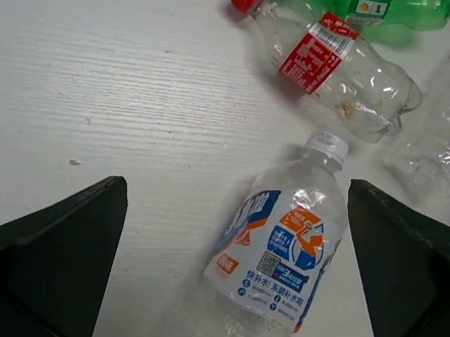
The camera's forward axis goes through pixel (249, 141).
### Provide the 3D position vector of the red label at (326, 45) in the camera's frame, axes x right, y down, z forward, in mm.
(52, -65, 271)

